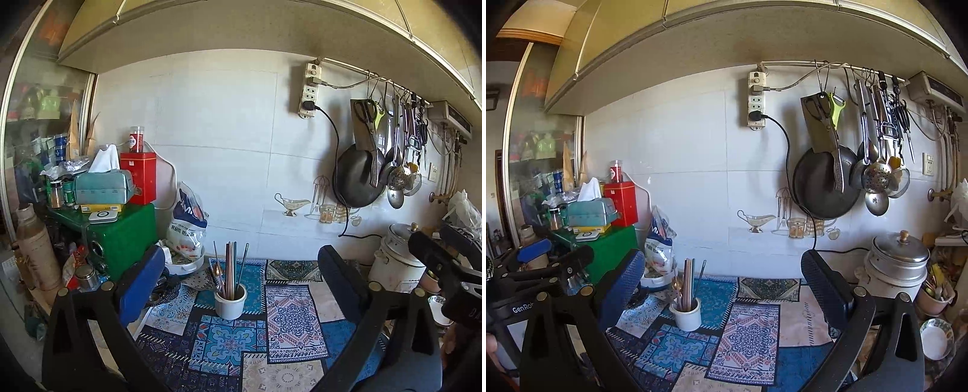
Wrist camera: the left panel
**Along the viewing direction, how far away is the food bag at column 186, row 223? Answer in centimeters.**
Approximately 58.9 centimeters

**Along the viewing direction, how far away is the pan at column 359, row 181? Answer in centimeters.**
Approximately 52.5 centimeters

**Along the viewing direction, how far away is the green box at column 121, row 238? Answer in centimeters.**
Approximately 45.8 centimeters

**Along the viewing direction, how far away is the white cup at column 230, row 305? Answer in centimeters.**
Approximately 43.5 centimeters

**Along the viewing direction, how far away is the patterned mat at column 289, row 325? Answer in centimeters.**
Approximately 44.4 centimeters

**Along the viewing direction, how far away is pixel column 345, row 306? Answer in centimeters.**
Approximately 7.1 centimeters

